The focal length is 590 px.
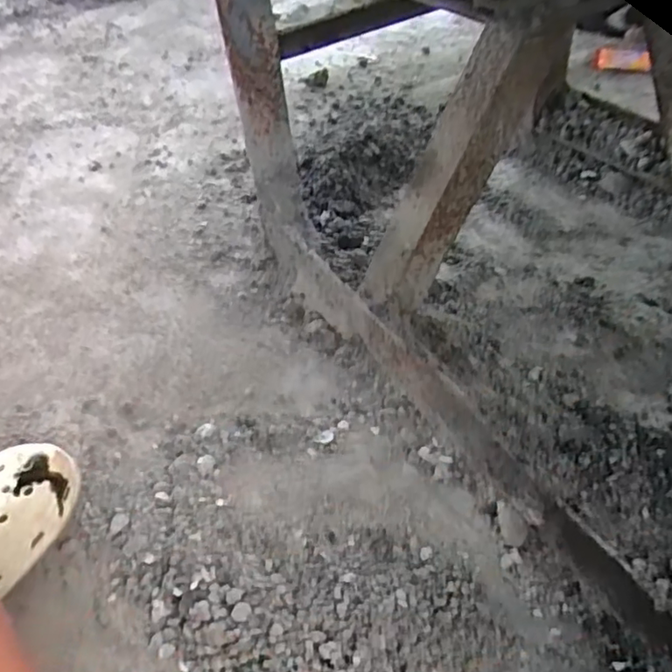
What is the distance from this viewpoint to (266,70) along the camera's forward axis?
664mm

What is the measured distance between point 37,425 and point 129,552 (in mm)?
188

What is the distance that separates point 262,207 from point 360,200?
19.1 cm

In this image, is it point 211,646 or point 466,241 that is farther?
point 466,241

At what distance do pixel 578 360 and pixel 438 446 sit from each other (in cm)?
18.1

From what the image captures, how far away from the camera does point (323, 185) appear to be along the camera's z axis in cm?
90.0

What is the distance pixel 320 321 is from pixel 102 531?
315 mm

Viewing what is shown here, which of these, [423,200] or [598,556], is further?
[423,200]

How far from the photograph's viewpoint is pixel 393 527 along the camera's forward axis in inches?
19.52

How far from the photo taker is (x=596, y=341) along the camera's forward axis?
24.58 inches

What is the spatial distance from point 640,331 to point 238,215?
562 millimetres

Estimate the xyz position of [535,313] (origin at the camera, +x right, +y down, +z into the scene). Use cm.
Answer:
(22.4, -2.5, 66.6)

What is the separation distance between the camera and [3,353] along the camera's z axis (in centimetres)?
65.9

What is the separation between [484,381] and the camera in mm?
595

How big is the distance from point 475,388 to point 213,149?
70.6 cm

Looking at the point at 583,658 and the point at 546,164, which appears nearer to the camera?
the point at 583,658

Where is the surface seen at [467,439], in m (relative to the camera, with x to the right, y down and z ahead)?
(0.121, 0.095, 0.542)

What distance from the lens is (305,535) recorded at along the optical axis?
492 millimetres

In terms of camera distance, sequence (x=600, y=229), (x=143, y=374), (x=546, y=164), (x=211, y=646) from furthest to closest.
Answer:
(x=546, y=164) > (x=600, y=229) > (x=143, y=374) > (x=211, y=646)

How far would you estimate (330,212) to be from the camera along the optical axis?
34.07 inches

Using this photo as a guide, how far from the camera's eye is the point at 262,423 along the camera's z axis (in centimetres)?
58.4

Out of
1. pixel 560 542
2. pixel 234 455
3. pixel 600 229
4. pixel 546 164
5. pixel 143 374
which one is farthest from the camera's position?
pixel 546 164

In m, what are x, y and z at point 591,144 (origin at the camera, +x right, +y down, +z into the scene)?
(0.376, -0.281, 0.869)
